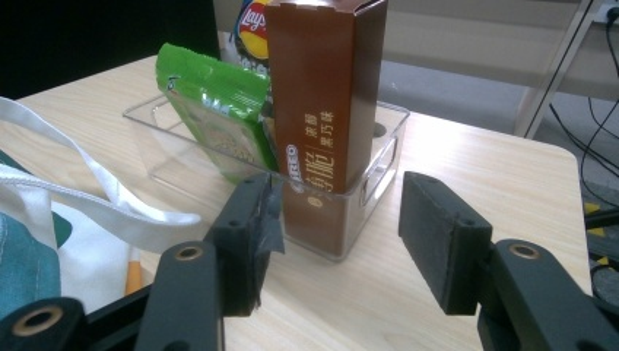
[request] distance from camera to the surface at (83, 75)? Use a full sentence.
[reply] In this image, the depth of the surface at (83, 75) is roughly 1249 millimetres.
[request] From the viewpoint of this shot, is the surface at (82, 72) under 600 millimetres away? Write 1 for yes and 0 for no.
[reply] 0
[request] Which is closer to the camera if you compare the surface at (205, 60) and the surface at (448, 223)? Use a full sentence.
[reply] Between the surface at (448, 223) and the surface at (205, 60), the nearer to the camera turns out to be the surface at (448, 223).
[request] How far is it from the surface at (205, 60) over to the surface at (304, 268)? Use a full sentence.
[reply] The real-world distance between the surface at (205, 60) and the surface at (304, 268) is approximately 182 millimetres.
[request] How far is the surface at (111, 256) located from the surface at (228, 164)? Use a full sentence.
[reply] Measured point to point, the surface at (111, 256) and the surface at (228, 164) are 109 millimetres apart.
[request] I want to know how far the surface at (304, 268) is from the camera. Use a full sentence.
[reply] The surface at (304, 268) lies at roughly 266 millimetres from the camera.
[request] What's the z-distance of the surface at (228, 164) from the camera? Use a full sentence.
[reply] Measured from the camera, the surface at (228, 164) is 270 millimetres away.
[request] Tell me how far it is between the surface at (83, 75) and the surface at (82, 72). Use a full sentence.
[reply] The surface at (83, 75) and the surface at (82, 72) are 12 millimetres apart.
